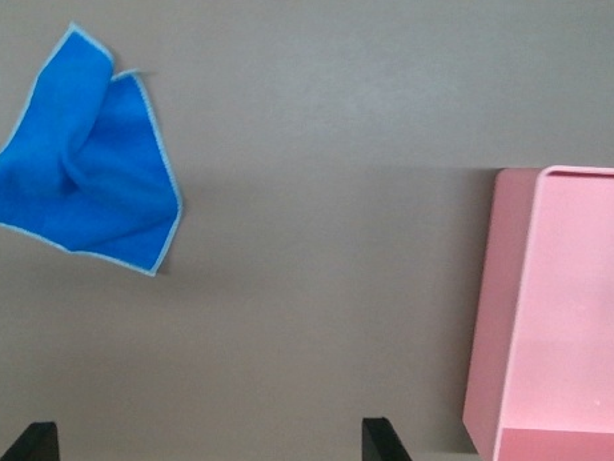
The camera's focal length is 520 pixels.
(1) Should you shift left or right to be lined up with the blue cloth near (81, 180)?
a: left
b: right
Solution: a: left
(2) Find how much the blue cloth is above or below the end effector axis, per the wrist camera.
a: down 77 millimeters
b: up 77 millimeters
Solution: b: up 77 millimeters
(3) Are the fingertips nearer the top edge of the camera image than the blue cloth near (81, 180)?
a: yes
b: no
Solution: b: no
